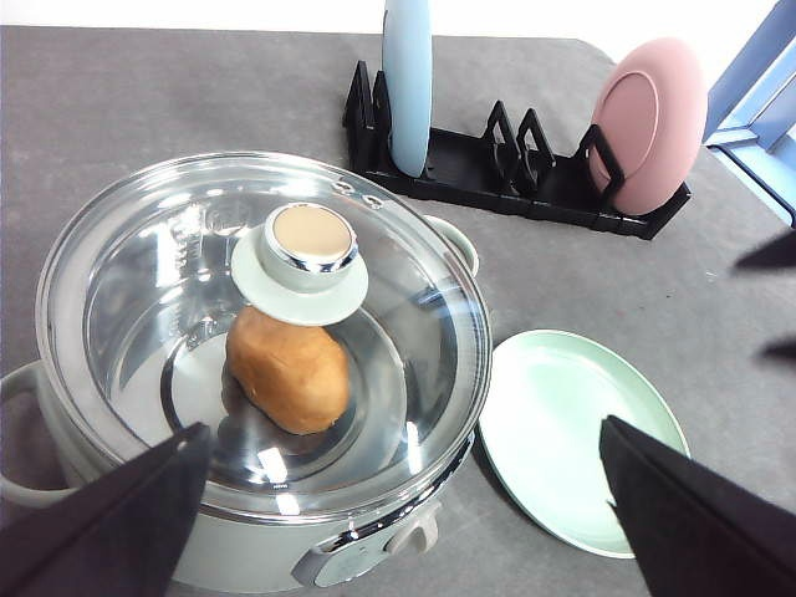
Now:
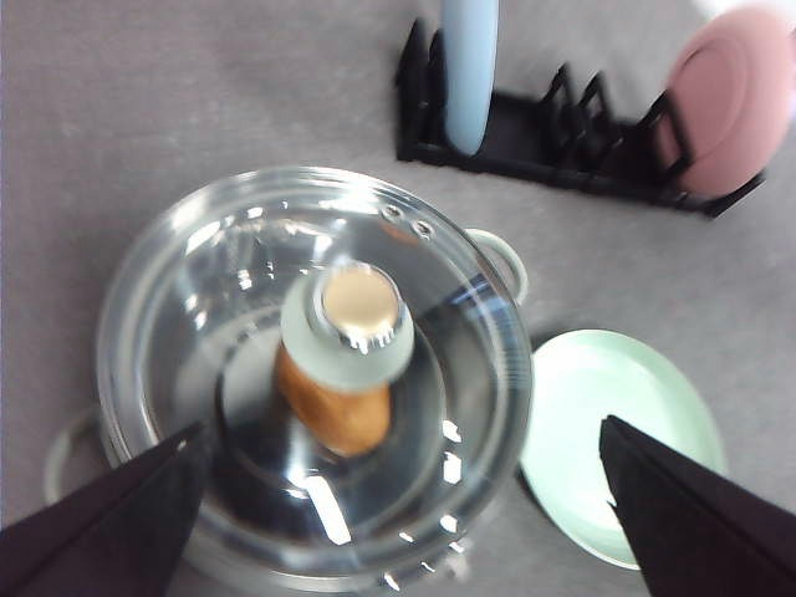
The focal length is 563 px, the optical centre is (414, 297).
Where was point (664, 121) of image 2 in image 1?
[594, 152]
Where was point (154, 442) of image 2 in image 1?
[95, 391]
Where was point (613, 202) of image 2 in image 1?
[556, 225]
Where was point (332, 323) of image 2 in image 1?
[284, 252]
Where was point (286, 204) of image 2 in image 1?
[239, 188]
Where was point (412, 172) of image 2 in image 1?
hidden
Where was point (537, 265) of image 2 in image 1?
[490, 279]
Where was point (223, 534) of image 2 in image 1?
hidden
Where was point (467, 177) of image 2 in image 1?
[415, 203]
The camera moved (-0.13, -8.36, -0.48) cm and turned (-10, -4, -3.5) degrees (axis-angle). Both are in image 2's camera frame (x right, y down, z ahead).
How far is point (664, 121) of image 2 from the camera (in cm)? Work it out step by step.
In image 1: (594, 152)
Lens distortion: small
With the camera's turn undone = (594, 152) rotated by (10, 4, 3.5) degrees = (664, 49)
Disparity in y = 49 - 121 = -72 px
Pixels from centre = 49 - 297 = -248 px
Depth = (focal length * move down - pixels from centre * move ahead) / disparity = (563 * (-8.36) - (-248) * (-0.48)) / (-72) = (-4706.68 - 119.04) / (-72) = -4825.72 / (-72) = 67.0 cm
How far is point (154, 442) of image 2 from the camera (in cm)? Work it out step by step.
In image 1: (95, 391)
Lens distortion: small
With the camera's turn undone = (95, 391) rotated by (10, 4, 3.5) degrees = (146, 273)
Disparity in y = 273 - 442 = -169 px
Pixels from centre = 273 - 297 = -24 px
Depth = (focal length * move down - pixels from centre * move ahead) / disparity = (563 * (-8.36) - (-24) * (-0.48)) / (-169) = (-4706.68 - 11.52) / (-169) = -4718.2 / (-169) = 27.9 cm
